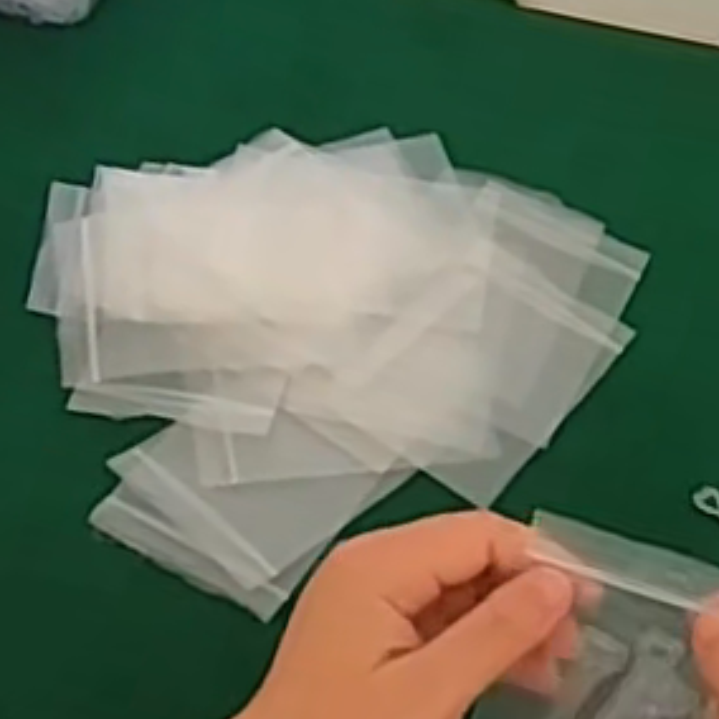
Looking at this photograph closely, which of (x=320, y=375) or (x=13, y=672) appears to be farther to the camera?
(x=320, y=375)

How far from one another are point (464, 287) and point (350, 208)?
0.204 feet

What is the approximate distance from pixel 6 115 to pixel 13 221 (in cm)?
7.0

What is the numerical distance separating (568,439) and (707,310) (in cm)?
10.1

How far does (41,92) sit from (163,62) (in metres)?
0.060

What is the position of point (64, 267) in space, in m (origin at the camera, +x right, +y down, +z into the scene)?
(-0.123, -0.038, 0.594)

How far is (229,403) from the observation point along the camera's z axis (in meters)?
0.561

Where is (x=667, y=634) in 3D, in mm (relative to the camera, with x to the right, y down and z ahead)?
(89, 80, 410)

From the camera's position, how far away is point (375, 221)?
62.7 cm

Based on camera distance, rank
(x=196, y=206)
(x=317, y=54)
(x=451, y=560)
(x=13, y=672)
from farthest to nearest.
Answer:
(x=317, y=54)
(x=196, y=206)
(x=13, y=672)
(x=451, y=560)

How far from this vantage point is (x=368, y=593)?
403 mm

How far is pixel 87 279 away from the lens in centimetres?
58.9

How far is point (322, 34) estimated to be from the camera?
2.297 feet

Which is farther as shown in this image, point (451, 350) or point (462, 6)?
point (462, 6)

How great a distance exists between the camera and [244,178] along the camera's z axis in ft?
2.060

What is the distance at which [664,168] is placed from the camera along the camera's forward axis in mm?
668

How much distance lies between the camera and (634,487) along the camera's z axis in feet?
1.807

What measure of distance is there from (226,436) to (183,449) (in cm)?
1.7

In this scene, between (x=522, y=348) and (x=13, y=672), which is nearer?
(x=13, y=672)

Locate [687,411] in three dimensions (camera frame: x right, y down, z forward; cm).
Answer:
(13.4, 2.1, 58.1)

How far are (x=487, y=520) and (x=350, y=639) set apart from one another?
0.053 meters

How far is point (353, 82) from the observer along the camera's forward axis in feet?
2.252

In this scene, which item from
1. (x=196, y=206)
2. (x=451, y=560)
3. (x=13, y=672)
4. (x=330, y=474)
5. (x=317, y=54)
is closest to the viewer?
(x=451, y=560)
